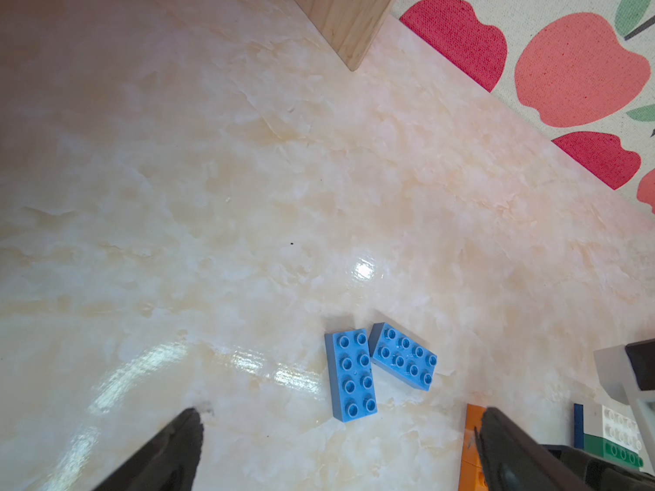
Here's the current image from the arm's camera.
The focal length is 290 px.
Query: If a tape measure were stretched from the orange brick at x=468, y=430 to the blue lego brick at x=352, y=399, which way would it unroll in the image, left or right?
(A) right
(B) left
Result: B
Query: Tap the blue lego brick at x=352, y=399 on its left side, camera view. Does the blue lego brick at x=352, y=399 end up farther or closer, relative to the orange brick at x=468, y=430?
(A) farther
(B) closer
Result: B
